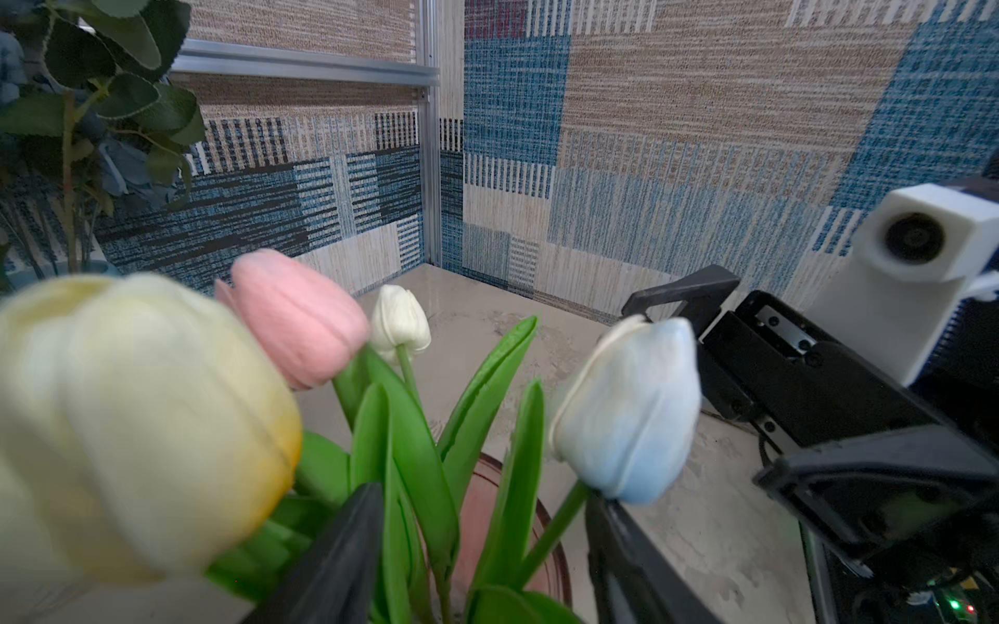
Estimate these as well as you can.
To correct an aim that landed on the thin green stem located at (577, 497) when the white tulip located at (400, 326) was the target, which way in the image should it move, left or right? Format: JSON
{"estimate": "left"}
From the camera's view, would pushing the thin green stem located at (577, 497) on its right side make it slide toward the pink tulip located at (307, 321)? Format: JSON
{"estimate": "yes"}
